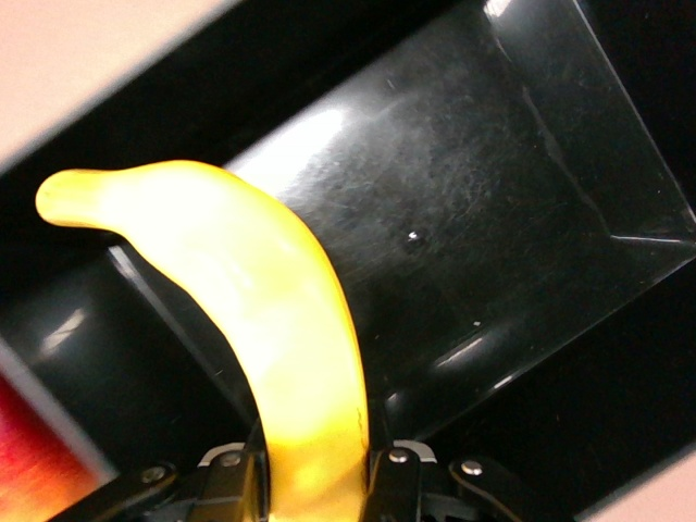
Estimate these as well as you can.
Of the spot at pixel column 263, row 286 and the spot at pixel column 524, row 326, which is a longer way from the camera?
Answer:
spot at pixel column 524, row 326
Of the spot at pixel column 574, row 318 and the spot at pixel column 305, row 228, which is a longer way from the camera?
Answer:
spot at pixel column 574, row 318
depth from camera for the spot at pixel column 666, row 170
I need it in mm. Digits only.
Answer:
252
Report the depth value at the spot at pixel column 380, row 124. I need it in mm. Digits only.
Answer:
241
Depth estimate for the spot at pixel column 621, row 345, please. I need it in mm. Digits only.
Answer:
234
